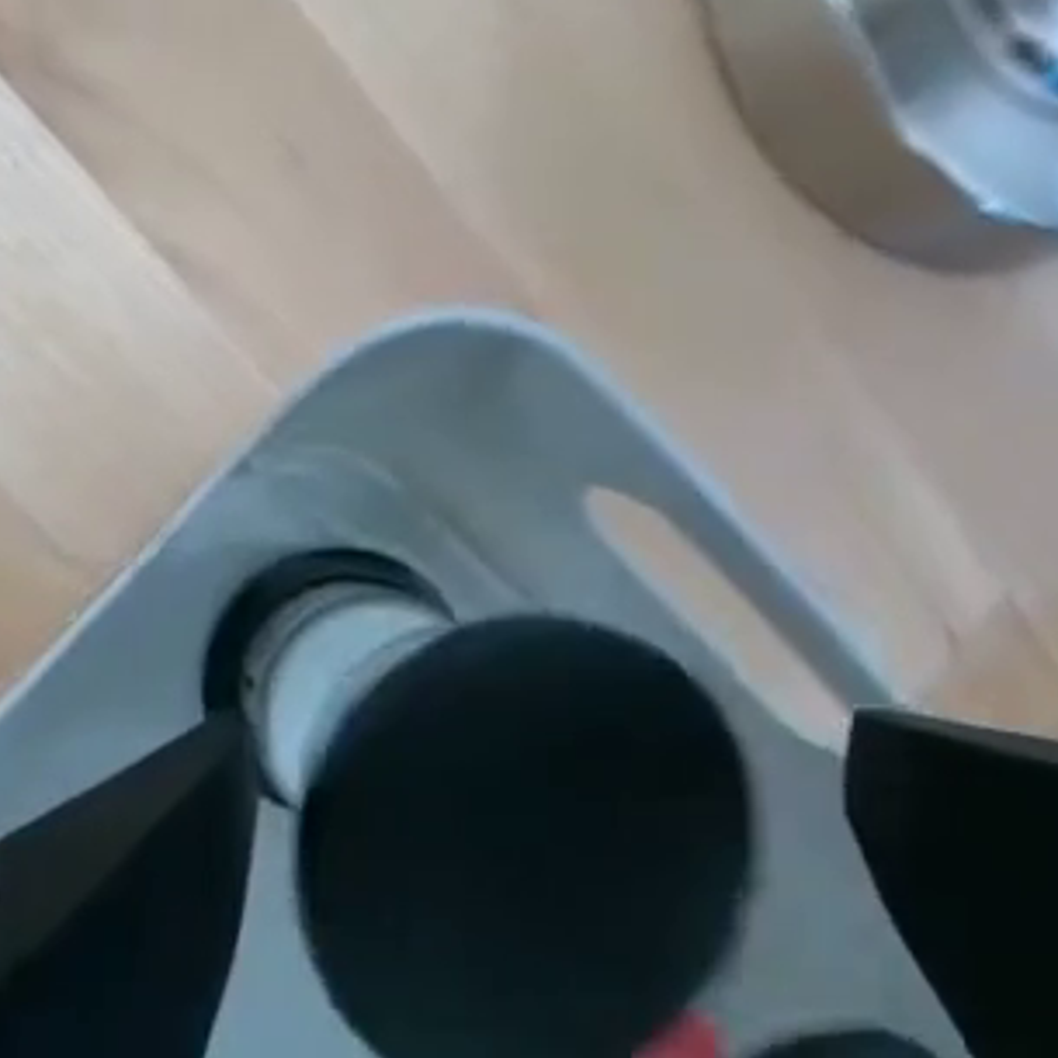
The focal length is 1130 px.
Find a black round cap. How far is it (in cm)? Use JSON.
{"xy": [522, 841], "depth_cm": 10.6}
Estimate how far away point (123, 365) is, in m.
0.189
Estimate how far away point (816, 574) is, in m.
0.237
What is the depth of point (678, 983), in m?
0.111
